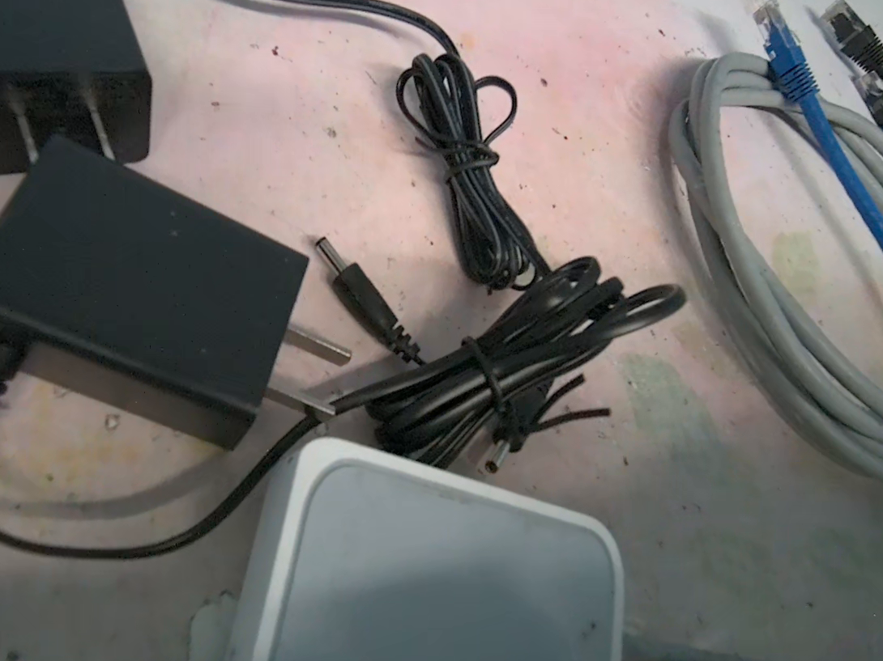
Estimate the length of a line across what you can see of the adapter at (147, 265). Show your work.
True size ~ 3.8 cm
Edge pixels: (84, 395), (182, 195)
Size in pixels = sqrt((182 - 84)**2 + (395 - 195)**2) = 223 px
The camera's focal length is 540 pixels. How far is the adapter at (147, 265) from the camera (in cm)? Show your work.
Depth = focal length * true size / size in pixels = 540 * 3.8 / 223 = 9.2 cm
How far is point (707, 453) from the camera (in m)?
0.178
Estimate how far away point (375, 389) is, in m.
0.124
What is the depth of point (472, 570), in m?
0.094
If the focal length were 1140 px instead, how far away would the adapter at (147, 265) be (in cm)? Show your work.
Depth = focal length * true size / size in pixels = 1140 * 3.8 / 223 = 19.4 cm
